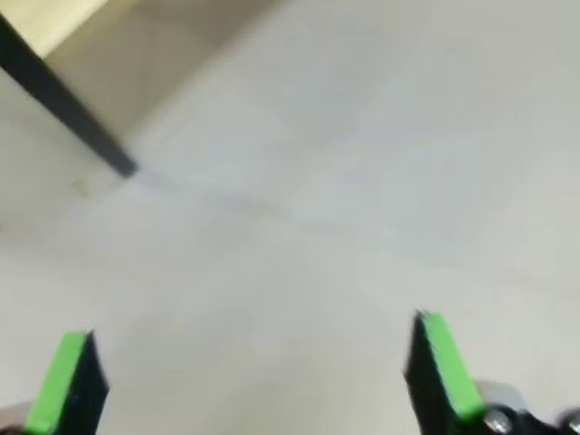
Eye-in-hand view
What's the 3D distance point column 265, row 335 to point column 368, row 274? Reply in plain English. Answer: Roughly 2.8in in a straight line.
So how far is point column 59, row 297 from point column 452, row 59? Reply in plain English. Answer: They're about 11.5in apart.
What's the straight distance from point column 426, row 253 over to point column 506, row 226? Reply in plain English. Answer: About 2.3in.
